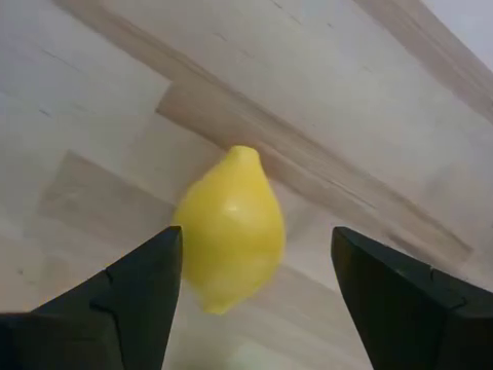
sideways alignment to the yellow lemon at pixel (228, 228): left: 1.3 cm
